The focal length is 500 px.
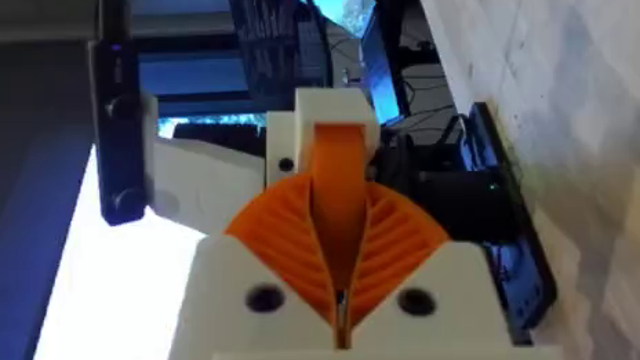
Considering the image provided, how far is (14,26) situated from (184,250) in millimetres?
2004

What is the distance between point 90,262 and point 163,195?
8.844 ft

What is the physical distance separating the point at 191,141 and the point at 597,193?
0.27 meters

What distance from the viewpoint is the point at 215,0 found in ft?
11.70

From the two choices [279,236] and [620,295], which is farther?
[620,295]

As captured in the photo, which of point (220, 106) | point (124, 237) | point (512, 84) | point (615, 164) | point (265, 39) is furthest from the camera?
point (220, 106)

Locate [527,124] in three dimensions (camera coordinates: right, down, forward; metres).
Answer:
(0.165, -0.044, 0.397)

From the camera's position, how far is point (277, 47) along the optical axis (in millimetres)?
2177

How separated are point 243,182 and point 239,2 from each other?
6.262 ft

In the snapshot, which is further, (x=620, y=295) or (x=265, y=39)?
(x=265, y=39)

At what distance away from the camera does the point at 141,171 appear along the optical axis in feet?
1.18

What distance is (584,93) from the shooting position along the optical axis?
312 mm

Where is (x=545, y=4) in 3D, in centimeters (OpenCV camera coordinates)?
(16.2, -12.6, 35.4)

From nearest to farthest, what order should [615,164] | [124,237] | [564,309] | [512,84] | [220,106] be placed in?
[615,164], [564,309], [512,84], [124,237], [220,106]

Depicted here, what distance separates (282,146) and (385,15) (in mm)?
903

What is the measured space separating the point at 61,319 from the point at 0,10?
82.57 inches

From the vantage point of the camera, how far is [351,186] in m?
0.16

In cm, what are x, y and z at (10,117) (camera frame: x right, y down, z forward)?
(-198.1, -39.9, 323.4)

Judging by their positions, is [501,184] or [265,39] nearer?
[501,184]

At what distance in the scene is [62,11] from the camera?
3319mm

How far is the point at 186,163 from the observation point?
13.89 inches

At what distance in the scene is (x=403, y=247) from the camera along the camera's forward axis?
137 mm

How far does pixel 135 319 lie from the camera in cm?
263.3
